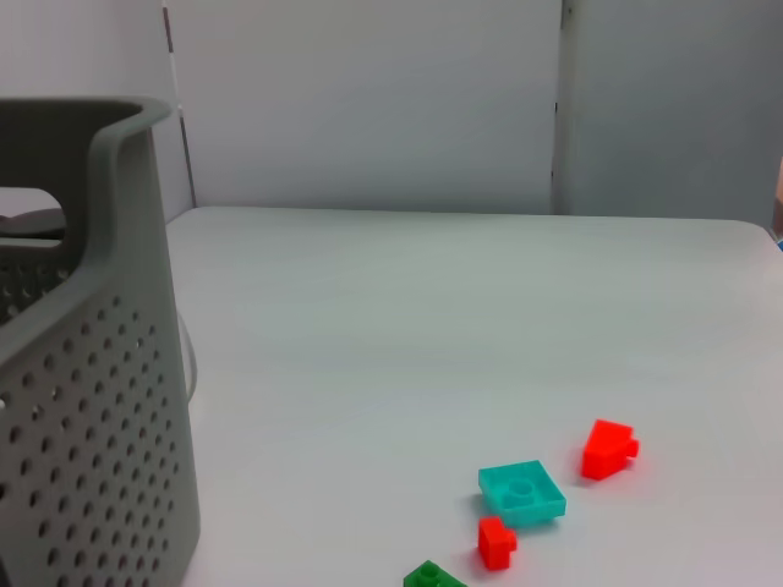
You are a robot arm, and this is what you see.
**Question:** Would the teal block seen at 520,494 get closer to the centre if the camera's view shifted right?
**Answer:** yes

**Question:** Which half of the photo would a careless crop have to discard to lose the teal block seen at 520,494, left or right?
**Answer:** right

